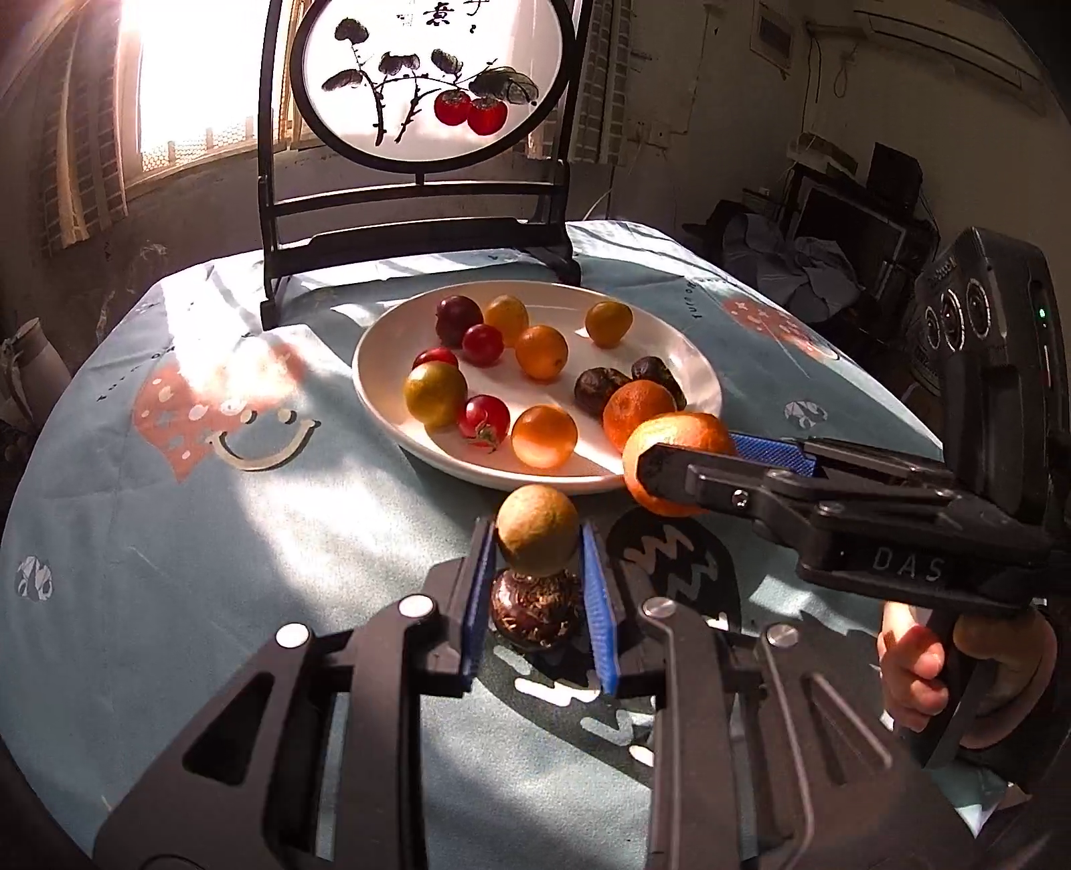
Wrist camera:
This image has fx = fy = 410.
Query: Starting at the camera, which would the arm touch after the shorter straight move, the dark wrinkled fruit at (644, 369) or the small tan-brown round fruit at (537, 524)?
Result: the small tan-brown round fruit
Query: A rangefinder aimed at the mandarin at (693, 430) accidentally measured the dark wrinkled fruit at (644, 369) instead. Is the resulting reading for the mandarin at (693, 430) too low or too high?
Result: too high
Query: Reading the image line by line, starting at the top like a page of text, which of the dark wrinkled fruit at (644, 369) or the small tan-brown round fruit at (537, 524) comes later?
Result: the small tan-brown round fruit
